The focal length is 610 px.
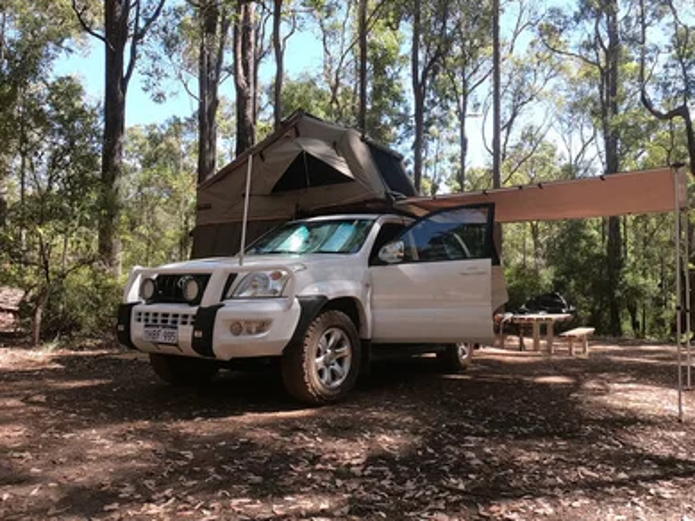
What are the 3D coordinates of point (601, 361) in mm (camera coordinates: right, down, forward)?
(3843, 1527, 9066)

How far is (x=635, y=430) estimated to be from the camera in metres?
4.54

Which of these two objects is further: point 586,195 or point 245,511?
point 586,195

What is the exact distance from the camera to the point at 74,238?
9.78 m

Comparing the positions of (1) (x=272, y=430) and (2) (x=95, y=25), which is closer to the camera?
(1) (x=272, y=430)

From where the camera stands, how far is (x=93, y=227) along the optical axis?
10.1 metres

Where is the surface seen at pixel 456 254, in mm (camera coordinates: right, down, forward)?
(1087, -63, 5999)

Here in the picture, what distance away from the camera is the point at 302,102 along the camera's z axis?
28.6 m

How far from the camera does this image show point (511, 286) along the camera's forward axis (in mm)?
20876

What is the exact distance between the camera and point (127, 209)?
11.0 metres

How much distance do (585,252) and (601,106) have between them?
754 cm

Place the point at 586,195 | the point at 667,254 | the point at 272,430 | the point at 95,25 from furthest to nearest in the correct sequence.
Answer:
the point at 667,254
the point at 95,25
the point at 586,195
the point at 272,430

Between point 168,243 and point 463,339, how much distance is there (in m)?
17.5

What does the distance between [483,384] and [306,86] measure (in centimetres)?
2524

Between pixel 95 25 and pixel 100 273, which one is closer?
pixel 100 273

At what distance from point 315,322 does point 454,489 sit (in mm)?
1966

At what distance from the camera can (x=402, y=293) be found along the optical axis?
570 cm

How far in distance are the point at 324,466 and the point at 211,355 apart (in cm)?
145

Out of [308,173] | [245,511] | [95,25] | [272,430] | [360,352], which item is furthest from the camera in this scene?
[95,25]

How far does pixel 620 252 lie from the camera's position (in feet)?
68.0

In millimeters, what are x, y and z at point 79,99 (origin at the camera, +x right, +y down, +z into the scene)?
(-4765, -2881, 10937)

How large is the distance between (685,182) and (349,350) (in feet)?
11.0

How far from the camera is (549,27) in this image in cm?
2469
